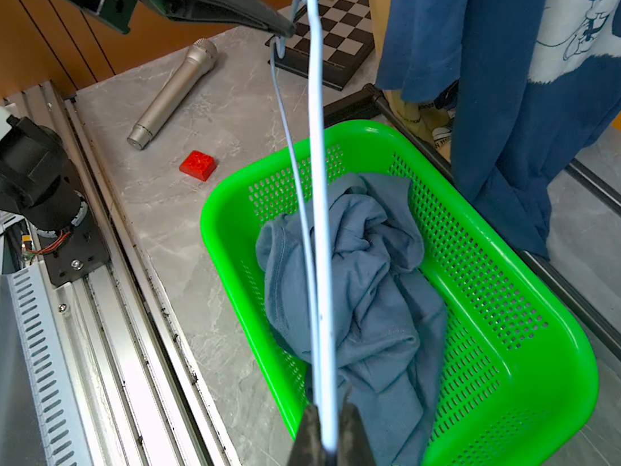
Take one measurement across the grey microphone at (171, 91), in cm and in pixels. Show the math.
Physical span: about 22.8 cm
Edges: (128, 143), (212, 43)
Span in pixels = sqrt((212 - 128)^2 + (143 - 43)^2) = 131 px
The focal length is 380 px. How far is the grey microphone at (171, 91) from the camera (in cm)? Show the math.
Distance from the camera = focal length * physical span / span in pixels = 380 * 22.8 / 131 = 66.1 cm
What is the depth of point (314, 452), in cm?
7.7
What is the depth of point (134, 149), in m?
0.608
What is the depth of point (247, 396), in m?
0.410
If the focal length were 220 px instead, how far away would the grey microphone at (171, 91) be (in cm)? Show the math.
Distance from the camera = focal length * physical span / span in pixels = 220 * 22.8 / 131 = 38.3 cm
